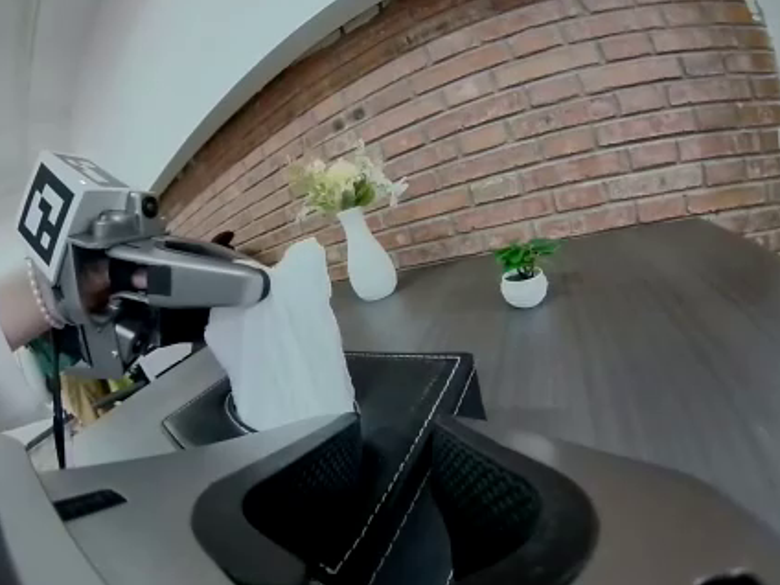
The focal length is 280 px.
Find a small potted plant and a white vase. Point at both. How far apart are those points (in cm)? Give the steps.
Small potted plant: at (523, 284), depth ≈ 34.6 cm
White vase: at (372, 267), depth ≈ 59.6 cm
Offset across the image ≈ 22.4 cm
Depth offset = 59.6 − 34.6 = 25.0 cm
Straight-line distance = √(offset across the image² + depth offset²) = √(22.4² + 25.0²) = 33.6 cm
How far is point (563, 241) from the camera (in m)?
0.57
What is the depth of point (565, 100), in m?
0.48
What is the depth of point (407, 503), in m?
0.10
